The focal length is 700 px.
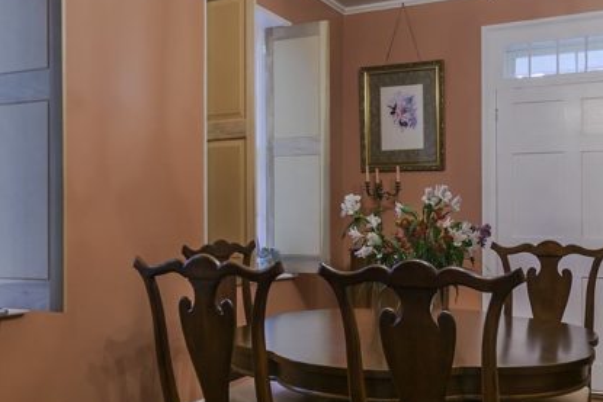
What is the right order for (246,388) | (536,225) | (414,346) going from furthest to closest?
(536,225)
(246,388)
(414,346)

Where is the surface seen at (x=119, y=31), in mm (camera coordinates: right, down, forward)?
(-800, -748, 3133)

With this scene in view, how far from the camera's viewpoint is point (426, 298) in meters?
1.69

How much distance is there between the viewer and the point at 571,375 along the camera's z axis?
2011mm

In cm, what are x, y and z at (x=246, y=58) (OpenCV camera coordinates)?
(-27, -69, 344)

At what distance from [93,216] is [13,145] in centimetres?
54

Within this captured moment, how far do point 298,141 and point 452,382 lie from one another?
8.06 feet

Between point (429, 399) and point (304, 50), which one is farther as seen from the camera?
point (304, 50)

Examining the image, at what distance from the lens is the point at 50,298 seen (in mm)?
2406

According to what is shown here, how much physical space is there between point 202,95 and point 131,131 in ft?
1.90

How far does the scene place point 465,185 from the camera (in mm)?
4789

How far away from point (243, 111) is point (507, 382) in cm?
202

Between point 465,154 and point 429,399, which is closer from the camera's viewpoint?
point 429,399

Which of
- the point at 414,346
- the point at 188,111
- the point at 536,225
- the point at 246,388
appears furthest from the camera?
the point at 536,225

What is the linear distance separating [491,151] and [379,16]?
4.24 feet

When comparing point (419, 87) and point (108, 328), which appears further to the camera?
point (419, 87)

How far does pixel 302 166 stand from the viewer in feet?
13.6

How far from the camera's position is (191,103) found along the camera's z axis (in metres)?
3.58

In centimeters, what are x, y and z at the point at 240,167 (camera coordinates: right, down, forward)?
(-31, -17, 355)

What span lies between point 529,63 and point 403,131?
0.95 meters

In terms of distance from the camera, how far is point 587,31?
449cm

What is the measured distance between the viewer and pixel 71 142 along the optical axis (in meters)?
2.85

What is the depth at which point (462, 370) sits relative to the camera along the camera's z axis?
6.25ft
